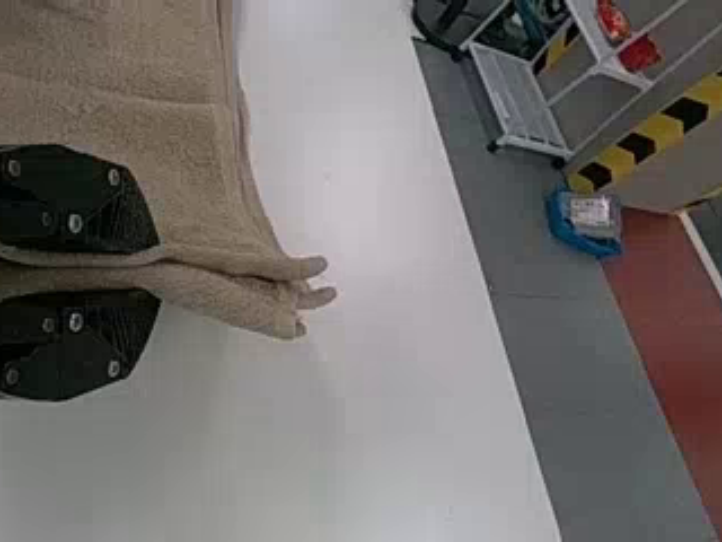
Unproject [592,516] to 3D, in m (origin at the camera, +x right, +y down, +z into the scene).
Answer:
(0.653, 0.696, 1.434)

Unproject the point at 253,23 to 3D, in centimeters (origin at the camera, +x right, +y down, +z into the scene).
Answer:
(-9.3, -21.3, 41.4)

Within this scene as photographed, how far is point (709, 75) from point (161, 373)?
6.888ft

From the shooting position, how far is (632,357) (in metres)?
1.88

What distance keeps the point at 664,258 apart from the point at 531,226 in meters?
0.86

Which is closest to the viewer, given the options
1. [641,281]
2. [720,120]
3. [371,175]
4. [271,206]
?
[271,206]

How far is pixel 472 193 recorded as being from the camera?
183.8 cm

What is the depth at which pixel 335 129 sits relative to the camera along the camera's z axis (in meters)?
0.40

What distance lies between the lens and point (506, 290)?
168.8 centimetres

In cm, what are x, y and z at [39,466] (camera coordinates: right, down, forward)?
(-14.3, 8.7, 20.7)

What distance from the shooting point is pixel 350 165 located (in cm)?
39.2

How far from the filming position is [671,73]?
182.1cm

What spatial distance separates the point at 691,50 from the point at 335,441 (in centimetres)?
202.5

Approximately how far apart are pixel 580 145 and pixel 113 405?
2.25m

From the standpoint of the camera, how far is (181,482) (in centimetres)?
23.3

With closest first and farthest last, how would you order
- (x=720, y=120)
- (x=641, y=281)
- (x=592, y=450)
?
(x=592, y=450)
(x=720, y=120)
(x=641, y=281)

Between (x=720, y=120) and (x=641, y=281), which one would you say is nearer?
(x=720, y=120)

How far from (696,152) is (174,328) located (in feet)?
7.62

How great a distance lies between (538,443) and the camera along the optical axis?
1.46 metres

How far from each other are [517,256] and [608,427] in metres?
0.63

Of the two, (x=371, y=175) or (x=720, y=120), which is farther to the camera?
(x=720, y=120)

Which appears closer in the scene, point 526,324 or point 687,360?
point 526,324

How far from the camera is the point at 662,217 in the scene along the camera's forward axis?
2531mm
